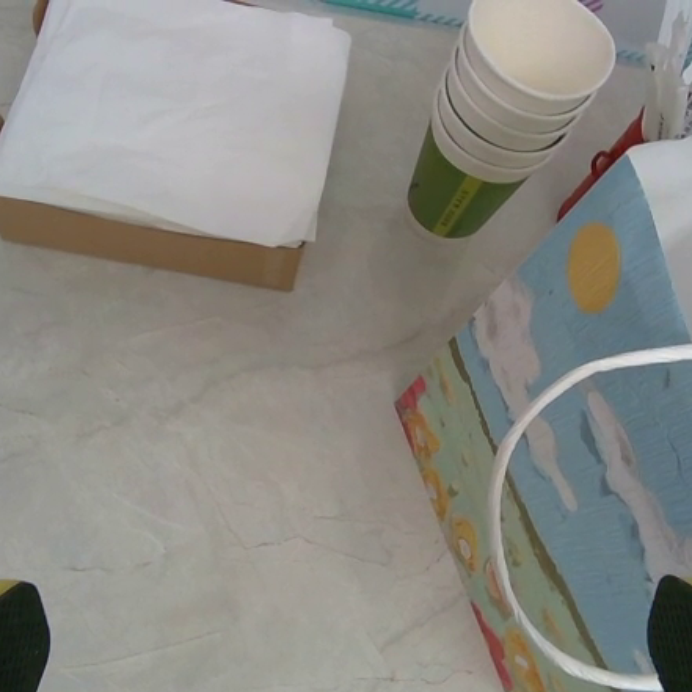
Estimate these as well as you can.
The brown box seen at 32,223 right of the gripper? No
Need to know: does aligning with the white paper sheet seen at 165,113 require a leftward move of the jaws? Yes
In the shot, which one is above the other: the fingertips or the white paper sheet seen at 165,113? The white paper sheet seen at 165,113
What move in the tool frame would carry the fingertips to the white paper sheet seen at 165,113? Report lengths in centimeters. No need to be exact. Left by 12 cm, then up by 5 cm, then forward by 38 cm
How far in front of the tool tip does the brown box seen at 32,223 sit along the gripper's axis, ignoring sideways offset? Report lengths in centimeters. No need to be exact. Roughly 34 cm
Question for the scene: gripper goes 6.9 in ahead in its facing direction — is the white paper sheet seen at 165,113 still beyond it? Yes
